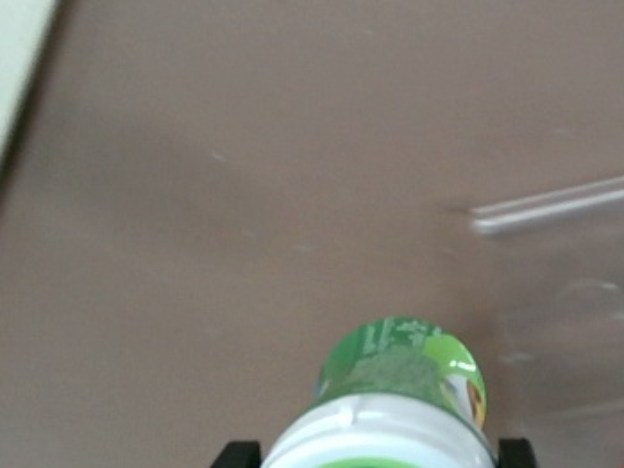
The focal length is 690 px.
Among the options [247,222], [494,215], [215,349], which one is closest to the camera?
[494,215]

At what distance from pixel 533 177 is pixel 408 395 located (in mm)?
246

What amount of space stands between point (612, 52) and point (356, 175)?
150 millimetres

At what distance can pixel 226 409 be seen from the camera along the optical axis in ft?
1.434

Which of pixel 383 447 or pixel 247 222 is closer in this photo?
pixel 383 447

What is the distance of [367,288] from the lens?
397 millimetres

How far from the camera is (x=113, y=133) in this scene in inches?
15.88

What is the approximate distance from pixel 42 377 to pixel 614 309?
1.144ft

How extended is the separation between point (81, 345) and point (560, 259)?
0.954 ft

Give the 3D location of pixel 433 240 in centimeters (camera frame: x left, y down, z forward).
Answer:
(-6.9, 0.4, 38.2)

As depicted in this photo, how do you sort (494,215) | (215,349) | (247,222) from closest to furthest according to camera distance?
(494,215) → (247,222) → (215,349)

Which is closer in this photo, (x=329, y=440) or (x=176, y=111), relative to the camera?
(x=329, y=440)

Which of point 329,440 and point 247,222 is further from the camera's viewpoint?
point 247,222

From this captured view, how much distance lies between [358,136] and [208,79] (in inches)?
3.40

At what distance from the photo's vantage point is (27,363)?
0.455 meters

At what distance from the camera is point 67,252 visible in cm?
42.9

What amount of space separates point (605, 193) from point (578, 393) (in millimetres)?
121

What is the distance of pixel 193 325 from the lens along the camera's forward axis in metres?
0.426

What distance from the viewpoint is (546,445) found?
0.400 meters

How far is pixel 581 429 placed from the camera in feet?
1.288

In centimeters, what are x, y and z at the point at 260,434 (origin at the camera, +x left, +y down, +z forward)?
(3.1, 12.5, 43.7)

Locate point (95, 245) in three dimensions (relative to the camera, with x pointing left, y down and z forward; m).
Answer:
(0.123, 0.007, 0.424)

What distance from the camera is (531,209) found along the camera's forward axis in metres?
0.366
